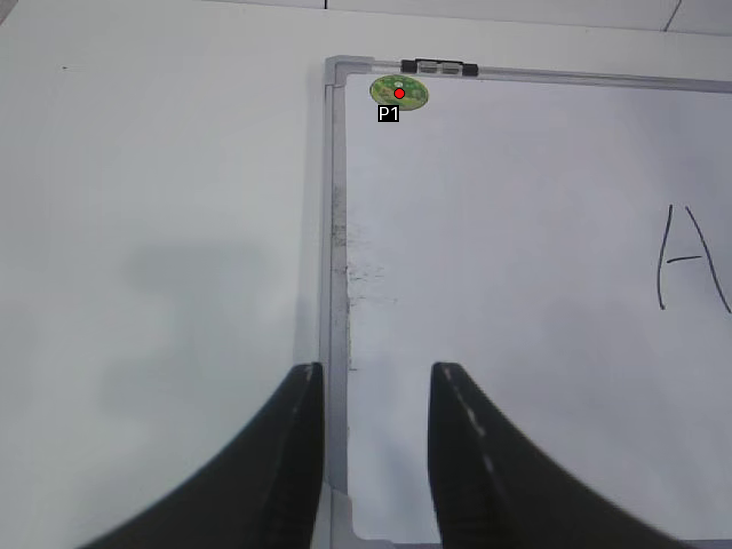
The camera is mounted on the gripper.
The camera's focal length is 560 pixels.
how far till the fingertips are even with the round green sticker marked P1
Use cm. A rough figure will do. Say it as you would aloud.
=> forty-one centimetres
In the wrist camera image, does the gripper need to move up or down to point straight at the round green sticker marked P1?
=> up
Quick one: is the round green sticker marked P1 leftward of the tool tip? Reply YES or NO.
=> NO
